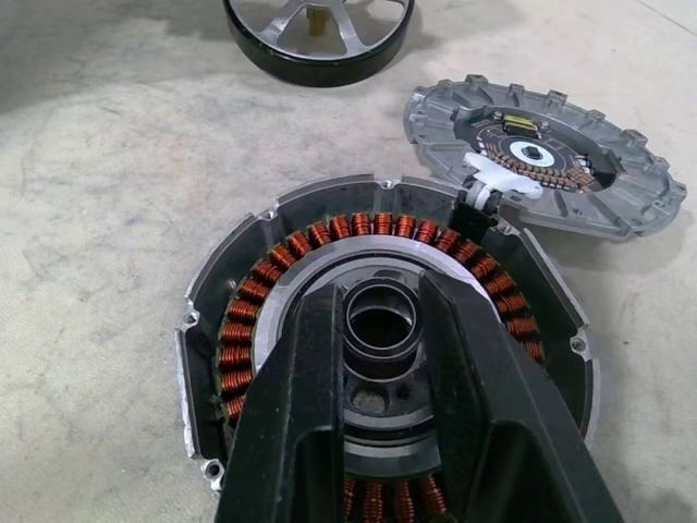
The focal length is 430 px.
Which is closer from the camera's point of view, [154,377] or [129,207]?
[154,377]

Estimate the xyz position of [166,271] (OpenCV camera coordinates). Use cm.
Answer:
(-5.5, 0.3, 13.2)

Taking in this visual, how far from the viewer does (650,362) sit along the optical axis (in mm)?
120

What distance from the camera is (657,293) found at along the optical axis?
0.433ft

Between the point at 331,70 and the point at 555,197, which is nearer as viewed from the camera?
the point at 555,197

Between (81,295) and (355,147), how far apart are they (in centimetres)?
10.6

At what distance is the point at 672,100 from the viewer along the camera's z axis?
0.179 meters

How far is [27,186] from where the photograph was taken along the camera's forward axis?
15.1cm

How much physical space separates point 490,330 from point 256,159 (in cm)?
11.6

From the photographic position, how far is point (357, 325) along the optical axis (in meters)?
0.104

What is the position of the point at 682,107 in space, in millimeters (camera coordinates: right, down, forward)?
(142, -65, 177)

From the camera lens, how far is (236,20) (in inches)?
6.79

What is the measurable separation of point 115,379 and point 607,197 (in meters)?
0.151

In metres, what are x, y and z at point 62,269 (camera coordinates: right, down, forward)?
(-0.089, 0.003, 0.133)

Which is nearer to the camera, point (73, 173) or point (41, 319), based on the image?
point (41, 319)

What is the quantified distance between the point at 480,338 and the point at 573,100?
0.155 metres

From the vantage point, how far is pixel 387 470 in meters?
0.087

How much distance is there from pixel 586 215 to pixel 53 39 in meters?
0.238

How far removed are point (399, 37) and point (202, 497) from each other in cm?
18.4

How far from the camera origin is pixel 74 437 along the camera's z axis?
0.348ft

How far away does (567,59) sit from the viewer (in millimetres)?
196
